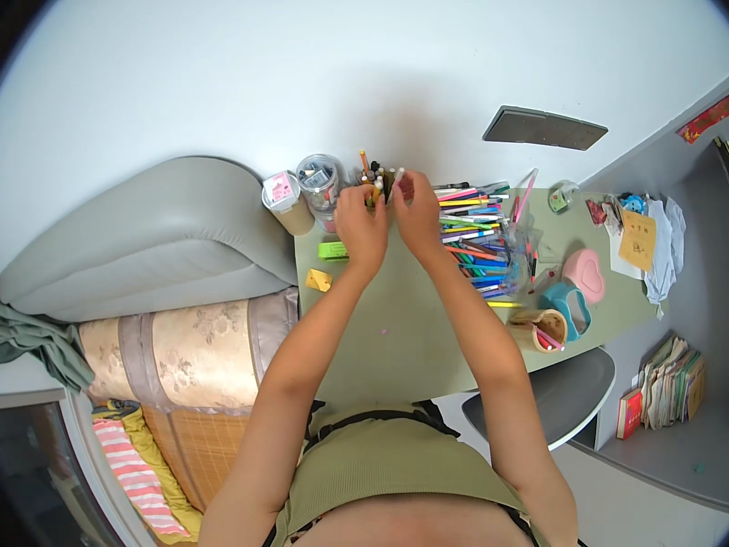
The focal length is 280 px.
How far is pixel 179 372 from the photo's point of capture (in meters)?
0.727

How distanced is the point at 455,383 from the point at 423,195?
1.231ft

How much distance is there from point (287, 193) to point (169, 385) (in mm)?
803

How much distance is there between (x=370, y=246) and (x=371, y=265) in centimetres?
2.7

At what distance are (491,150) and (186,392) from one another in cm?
109.1

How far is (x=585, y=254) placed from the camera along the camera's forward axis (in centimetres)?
51.1

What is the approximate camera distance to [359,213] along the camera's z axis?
395 millimetres

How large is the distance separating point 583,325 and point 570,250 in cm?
21.5

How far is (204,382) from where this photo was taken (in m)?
0.725

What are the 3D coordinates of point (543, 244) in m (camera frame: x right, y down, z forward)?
(0.442, -0.074, 0.592)

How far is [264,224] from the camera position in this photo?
472 mm

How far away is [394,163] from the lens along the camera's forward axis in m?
0.478

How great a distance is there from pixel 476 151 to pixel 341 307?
0.369 meters

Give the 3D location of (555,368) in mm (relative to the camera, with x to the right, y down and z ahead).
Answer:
(518, 263, 601)

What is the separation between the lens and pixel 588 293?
1.648 feet

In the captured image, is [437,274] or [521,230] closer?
[437,274]

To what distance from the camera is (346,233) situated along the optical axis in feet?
1.362

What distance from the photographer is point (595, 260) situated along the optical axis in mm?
504

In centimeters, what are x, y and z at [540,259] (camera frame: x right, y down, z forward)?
(42.3, -3.5, 57.8)
